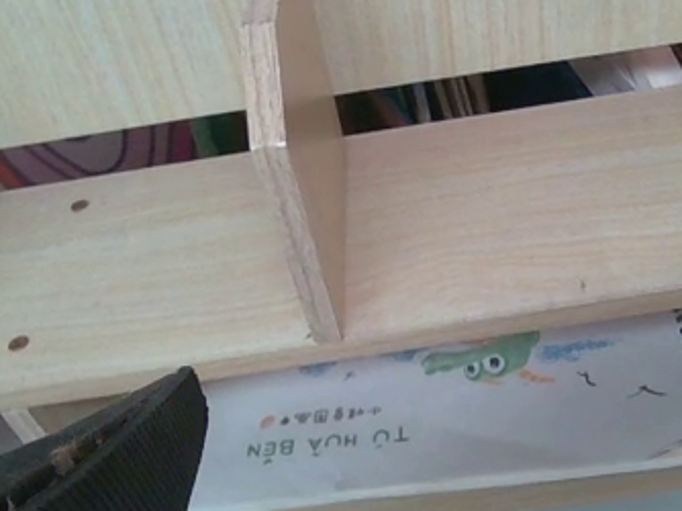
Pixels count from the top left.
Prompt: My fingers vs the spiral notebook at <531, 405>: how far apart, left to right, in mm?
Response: right by 39

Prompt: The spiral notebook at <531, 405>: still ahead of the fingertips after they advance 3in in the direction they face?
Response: yes

